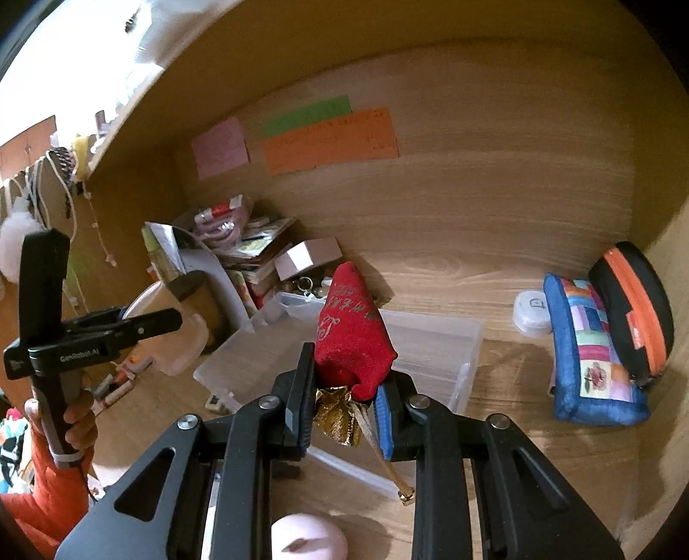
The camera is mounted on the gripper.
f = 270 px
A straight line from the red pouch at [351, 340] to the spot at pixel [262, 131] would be 37.1 centimeters long.
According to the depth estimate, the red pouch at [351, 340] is 9.8 centimeters from the camera.
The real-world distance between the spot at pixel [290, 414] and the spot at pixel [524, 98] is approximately 33.4 centimeters.
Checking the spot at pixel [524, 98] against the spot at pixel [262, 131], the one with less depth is the spot at pixel [524, 98].
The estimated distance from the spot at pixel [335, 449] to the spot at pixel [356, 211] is 29.4 centimeters.
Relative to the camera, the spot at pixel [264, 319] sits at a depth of 32.9 centimeters.
